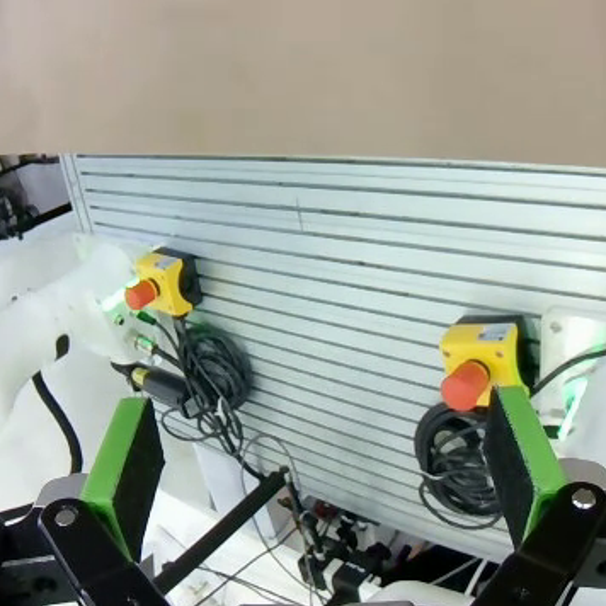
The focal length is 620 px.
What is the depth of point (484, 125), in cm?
40.3
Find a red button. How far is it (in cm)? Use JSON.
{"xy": [467, 387], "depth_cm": 54.9}
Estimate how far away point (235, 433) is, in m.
0.973
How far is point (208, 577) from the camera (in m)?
1.083
